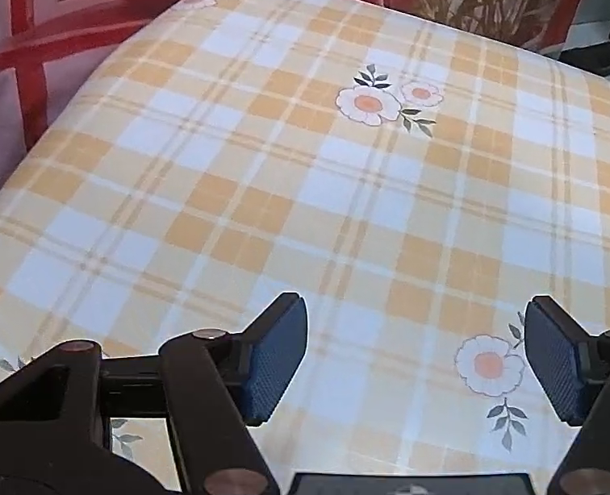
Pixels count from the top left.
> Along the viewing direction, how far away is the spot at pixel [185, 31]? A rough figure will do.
39cm.
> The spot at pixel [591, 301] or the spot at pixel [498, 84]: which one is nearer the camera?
The spot at pixel [591, 301].
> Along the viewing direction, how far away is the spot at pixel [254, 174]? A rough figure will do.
31cm.
